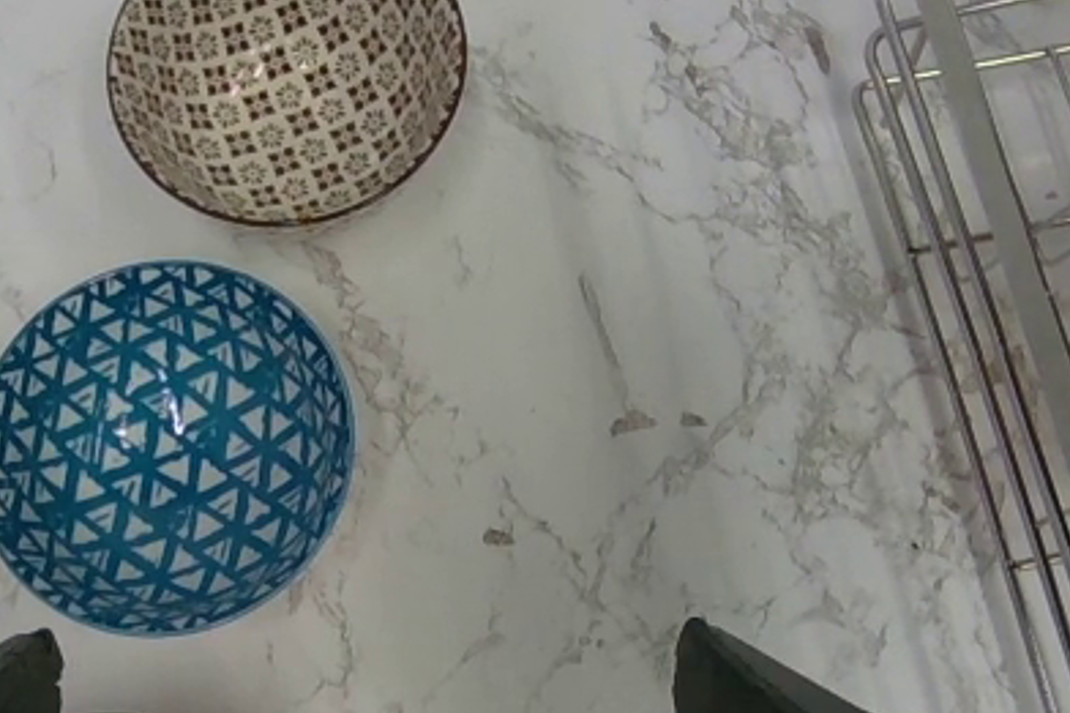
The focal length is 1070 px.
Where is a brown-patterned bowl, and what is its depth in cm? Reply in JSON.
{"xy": [290, 56], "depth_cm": 39.4}
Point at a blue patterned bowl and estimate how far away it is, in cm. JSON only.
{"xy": [162, 432], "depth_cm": 37.3}
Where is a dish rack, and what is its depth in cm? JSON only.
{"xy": [1049, 28], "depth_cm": 39.3}
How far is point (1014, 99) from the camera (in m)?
0.39
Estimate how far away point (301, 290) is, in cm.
39.2
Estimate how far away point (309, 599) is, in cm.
37.0
